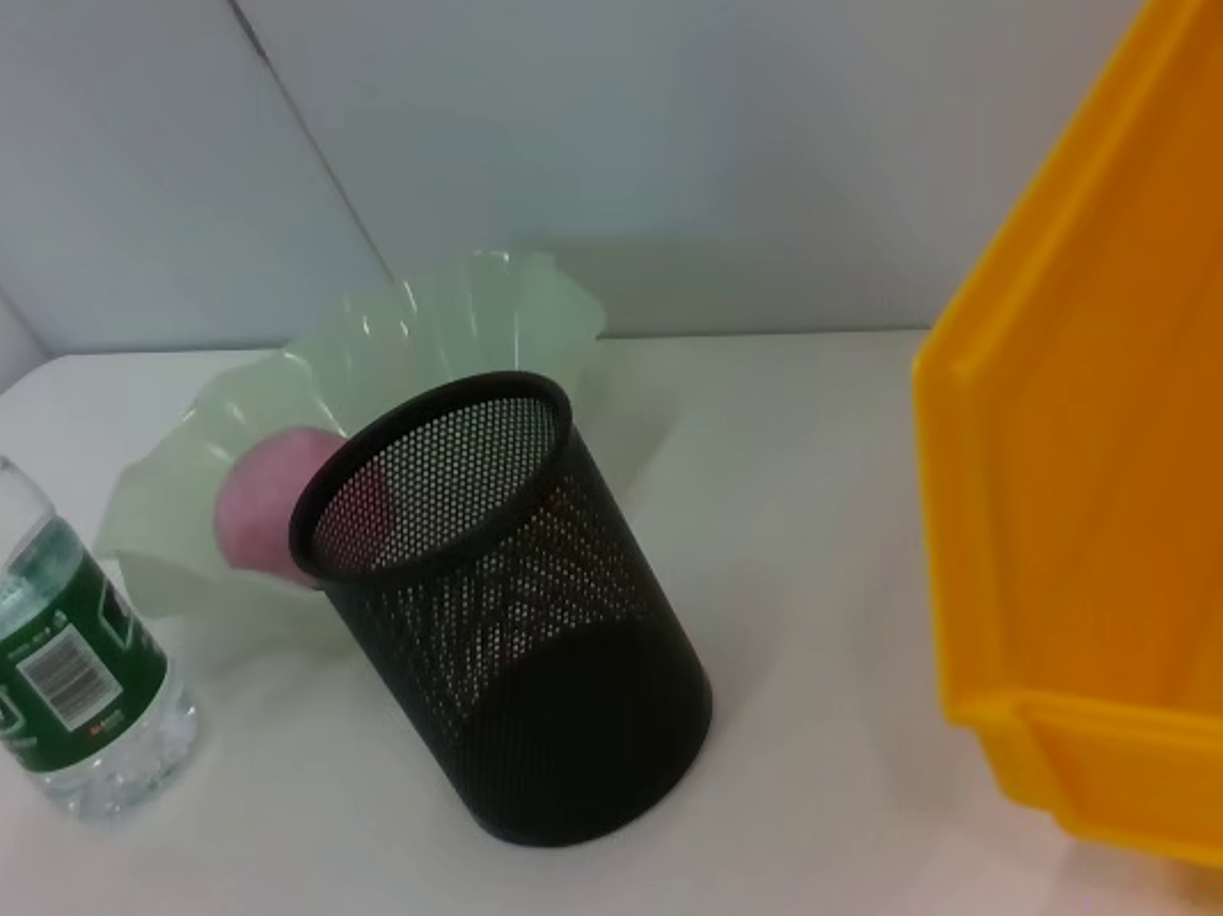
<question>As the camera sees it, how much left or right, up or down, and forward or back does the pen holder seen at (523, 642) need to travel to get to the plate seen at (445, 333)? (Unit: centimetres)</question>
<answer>Left by 3.1 cm; up by 8.4 cm; forward by 25.6 cm.</answer>
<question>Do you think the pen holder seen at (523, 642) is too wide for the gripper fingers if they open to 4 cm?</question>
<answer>Yes.</answer>
